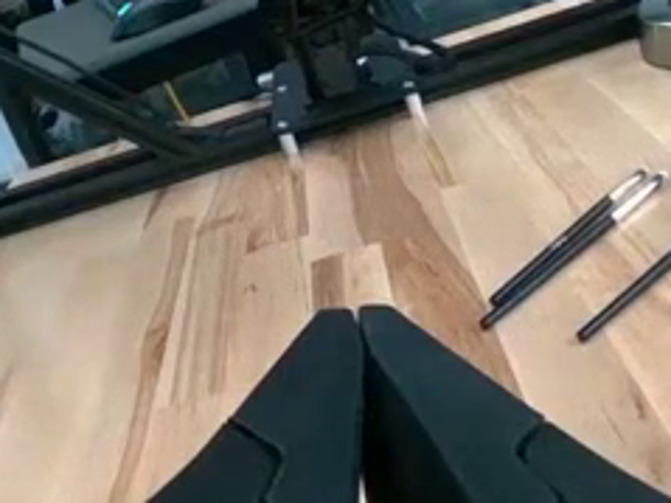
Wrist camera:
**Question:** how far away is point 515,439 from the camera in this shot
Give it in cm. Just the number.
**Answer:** 7.3

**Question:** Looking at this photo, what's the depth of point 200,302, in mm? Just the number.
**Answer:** 557

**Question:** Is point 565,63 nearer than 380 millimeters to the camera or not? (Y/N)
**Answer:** N

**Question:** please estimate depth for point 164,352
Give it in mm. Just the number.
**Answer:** 512

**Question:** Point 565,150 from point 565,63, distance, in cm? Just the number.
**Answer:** 17.1

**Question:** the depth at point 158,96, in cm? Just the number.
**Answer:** 109.5

